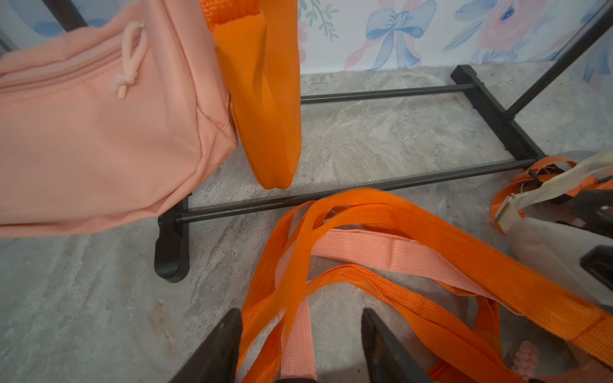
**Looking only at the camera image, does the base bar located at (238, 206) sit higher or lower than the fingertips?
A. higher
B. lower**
A.

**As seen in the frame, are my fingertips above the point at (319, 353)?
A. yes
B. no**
A.

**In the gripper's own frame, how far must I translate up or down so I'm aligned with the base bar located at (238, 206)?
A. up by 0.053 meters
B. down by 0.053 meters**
B.

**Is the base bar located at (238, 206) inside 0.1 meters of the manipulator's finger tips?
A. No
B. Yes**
A.

